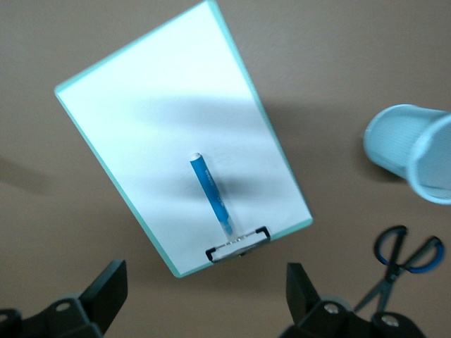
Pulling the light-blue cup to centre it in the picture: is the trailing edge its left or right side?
Right

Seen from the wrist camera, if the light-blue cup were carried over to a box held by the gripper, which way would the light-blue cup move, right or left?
Left

